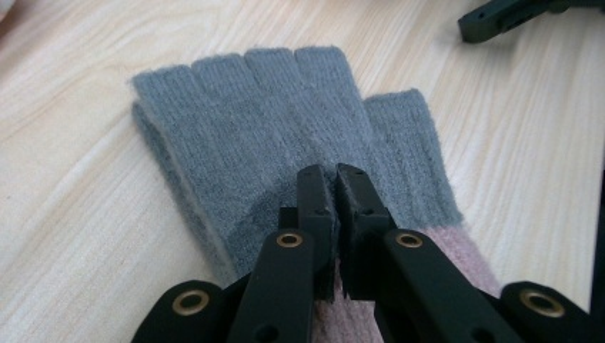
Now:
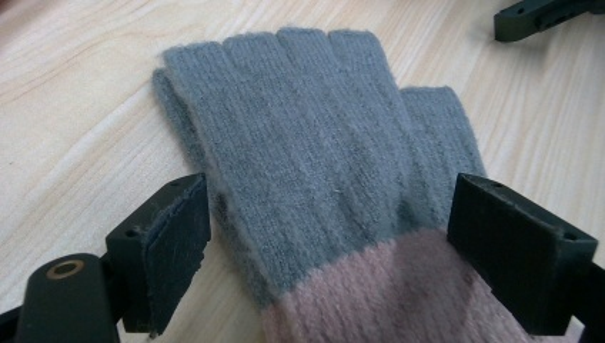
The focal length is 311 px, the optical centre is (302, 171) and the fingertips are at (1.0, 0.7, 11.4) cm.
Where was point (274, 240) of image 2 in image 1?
[249, 256]
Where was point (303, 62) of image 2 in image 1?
[269, 83]
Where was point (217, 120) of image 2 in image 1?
[190, 146]
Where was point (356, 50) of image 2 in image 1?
[320, 66]
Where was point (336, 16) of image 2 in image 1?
[305, 32]
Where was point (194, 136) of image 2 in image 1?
[170, 162]
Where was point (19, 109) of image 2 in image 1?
[13, 146]
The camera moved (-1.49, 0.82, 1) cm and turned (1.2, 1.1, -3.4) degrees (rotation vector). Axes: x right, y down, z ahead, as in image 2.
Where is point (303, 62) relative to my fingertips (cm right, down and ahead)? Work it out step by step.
Same point in image 1: (269, 83)
Lens distortion: small
With the camera's turn undone = (269, 83) rotated by (-1.2, -1.1, 3.4) degrees = (268, 88)
Disparity in x = 268 - 303 = -35 px
Pixels from centre = 268 - 302 = -34 px
Depth = (focal length * move right - pixels from centre * move ahead) / disparity = (311 * (-1.49) - (-34) * 1) / (-35) = (-463.39 - (-34)) / (-35) = -429.39 / (-35) = 12.3 cm
Right of the camera = (x - centre x) * depth / focal length = (303 - 302) * 12.3 / 311 = 0.0 cm
Down from the camera = (y - centre y) * depth / focal length = (62 - 171) * 12.3 / 311 = -4.3 cm
Offset = (right, down, depth) - fingertips = (0.0, -4.3, 12.3) - (1.0, 0.7, 11.4) = (-1.0, -5.0, 0.9) cm
Would closing now pinch that exact spot? no
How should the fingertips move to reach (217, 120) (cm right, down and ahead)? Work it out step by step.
Same point in image 1: (190, 146)
Lens distortion: small
With the camera's turn undone = (190, 146) rotated by (-1.2, -1.1, 3.4) degrees = (185, 146)
Disparity in x = 185 - 217 = -32 px
Pixels from centre = 185 - 302 = -117 px
Depth = (focal length * move right - pixels from centre * move ahead) / disparity = (311 * (-1.49) - (-117) * 1) / (-32) = (-463.39 - (-117)) / (-32) = -346.39 / (-32) = 10.8 cm
Right of the camera = (x - centre x) * depth / focal length = (217 - 302) * 10.8 / 311 = -3.0 cm
Down from the camera = (y - centre y) * depth / focal length = (120 - 171) * 10.8 / 311 = -1.8 cm
Offset = (right, down, depth) - fingertips = (-3.0, -1.8, 10.8) - (1.0, 0.7, 11.4) = (-4.0, -2.5, -0.6) cm
Would closing now pinch that exact spot? no
